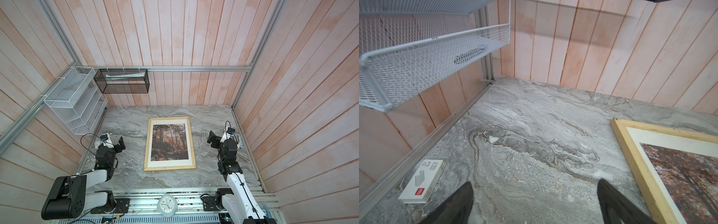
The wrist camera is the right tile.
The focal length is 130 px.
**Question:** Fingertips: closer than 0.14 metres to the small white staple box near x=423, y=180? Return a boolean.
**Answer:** False

